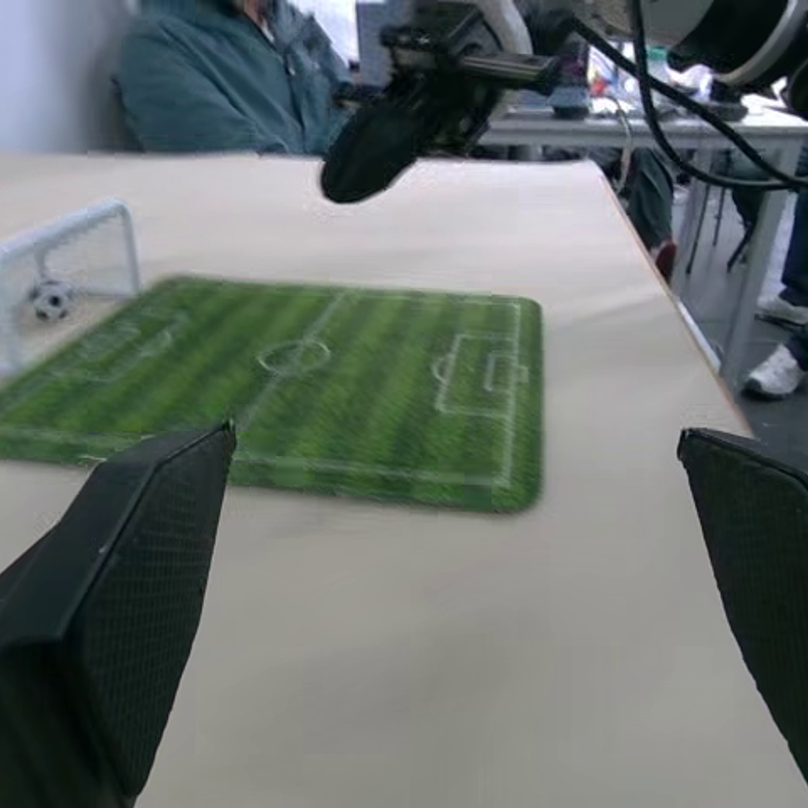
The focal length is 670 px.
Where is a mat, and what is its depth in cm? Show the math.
Pixel: (312, 379)
Edge pixels: (18, 374), (542, 406)
Size in the image = sqrt((542 - 18)^2 + (406 - 374)^2) = 525 px
Real size ≈ 23.1 cm
Depth = focal length * real size / size in the image = 670 * 23.1 / 525 = 29.5 cm
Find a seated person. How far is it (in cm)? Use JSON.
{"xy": [234, 86], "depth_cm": 108.1}
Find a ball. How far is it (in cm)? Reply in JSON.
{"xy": [51, 302], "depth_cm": 36.5}
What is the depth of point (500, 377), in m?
0.294
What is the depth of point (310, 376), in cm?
29.5
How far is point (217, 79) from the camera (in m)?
1.062
